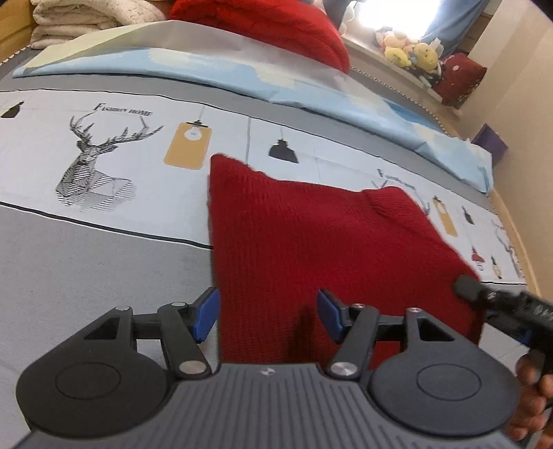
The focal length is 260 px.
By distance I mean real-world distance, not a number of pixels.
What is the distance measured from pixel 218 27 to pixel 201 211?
58.7cm

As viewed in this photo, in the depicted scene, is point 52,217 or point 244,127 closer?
point 52,217

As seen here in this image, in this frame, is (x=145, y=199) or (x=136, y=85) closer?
(x=145, y=199)

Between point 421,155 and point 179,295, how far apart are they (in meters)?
0.835

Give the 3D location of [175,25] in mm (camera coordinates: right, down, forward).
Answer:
(-251, -548, 484)

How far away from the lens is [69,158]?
303 millimetres

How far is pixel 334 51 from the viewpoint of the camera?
0.626m

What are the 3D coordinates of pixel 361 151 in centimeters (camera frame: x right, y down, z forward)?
(22.4, -19.7, 58.5)

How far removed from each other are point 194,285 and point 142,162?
0.209 metres

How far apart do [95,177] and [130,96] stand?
0.244 m

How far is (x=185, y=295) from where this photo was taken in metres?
0.265

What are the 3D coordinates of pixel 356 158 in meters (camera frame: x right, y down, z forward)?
(0.199, -0.169, 0.555)

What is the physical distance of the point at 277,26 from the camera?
54.9cm

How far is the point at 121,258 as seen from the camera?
0.261 metres

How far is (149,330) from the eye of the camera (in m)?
0.087

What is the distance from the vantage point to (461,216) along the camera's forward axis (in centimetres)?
61.7

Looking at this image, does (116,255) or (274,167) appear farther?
(274,167)

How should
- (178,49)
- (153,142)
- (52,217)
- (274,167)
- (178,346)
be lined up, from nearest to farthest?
(178,346)
(52,217)
(153,142)
(274,167)
(178,49)

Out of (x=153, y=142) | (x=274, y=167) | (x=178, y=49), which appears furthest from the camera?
(x=178, y=49)

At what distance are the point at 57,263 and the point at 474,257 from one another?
847 mm

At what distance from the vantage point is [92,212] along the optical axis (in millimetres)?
275

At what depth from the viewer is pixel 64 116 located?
0.343m

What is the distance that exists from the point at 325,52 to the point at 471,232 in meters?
0.688
